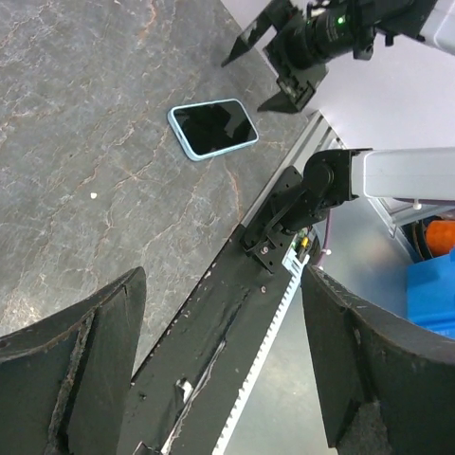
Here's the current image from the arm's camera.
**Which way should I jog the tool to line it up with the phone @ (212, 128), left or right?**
left

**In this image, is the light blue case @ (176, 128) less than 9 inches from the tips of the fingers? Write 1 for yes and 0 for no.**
0

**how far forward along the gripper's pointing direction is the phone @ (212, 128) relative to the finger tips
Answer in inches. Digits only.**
14.1

